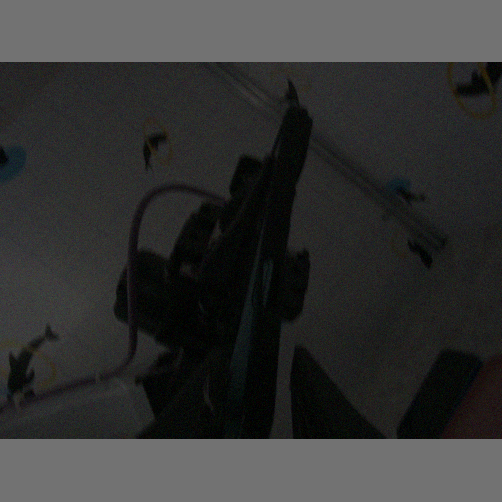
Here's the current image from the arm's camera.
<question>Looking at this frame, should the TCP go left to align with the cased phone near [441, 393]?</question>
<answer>no</answer>
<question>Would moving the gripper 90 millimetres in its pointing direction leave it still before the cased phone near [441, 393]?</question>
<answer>yes</answer>
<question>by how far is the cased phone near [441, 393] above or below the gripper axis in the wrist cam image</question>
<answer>down 278 millimetres</answer>
